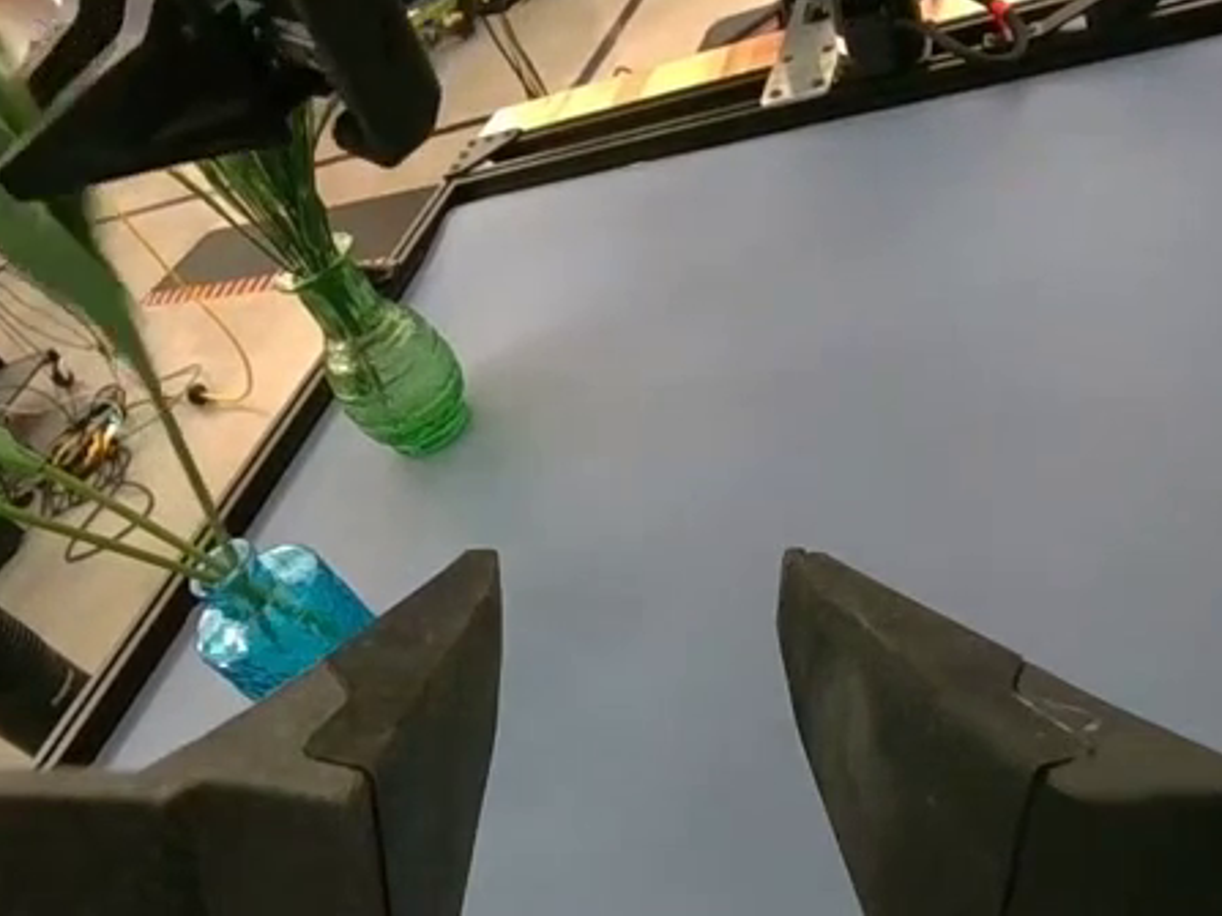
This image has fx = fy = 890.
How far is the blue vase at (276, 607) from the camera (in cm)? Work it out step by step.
Actual size ≈ 6.2 cm
Edges: (212, 669), (325, 561)
Apparent size = √((325 − 212)² + (669 − 561)²) = 156 px
Distance = focal length × actual size ÷ apparent size = 890 × 6.2 ÷ 156 = 35.4 cm
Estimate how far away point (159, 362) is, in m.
3.049
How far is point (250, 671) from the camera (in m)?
0.364
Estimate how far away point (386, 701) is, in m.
0.068
